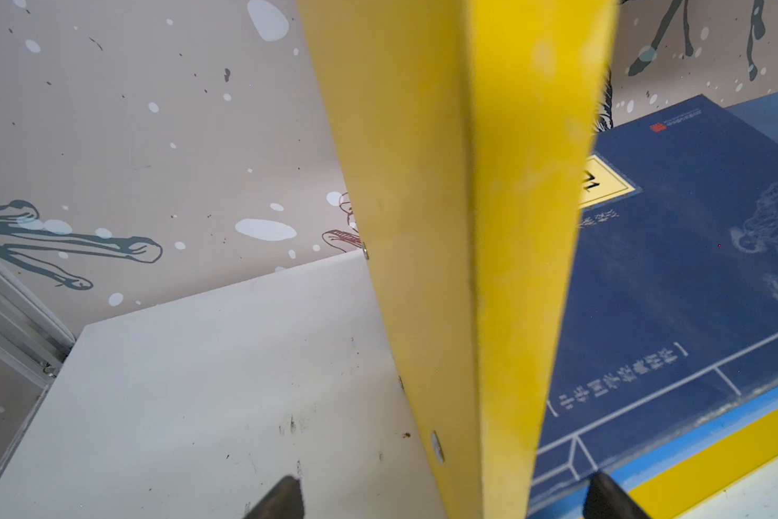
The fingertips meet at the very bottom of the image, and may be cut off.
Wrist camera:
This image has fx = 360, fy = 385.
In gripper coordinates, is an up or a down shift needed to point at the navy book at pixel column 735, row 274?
up
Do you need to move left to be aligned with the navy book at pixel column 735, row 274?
no
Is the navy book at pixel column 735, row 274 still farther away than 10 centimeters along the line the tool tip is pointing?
no
